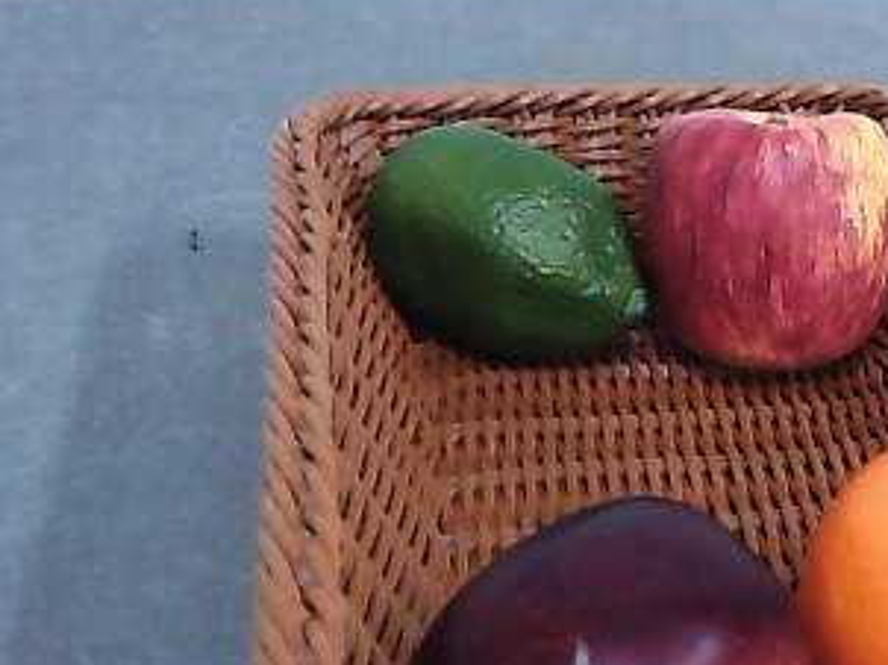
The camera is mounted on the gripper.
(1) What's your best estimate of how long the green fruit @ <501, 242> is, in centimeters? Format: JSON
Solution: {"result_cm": 8.1}
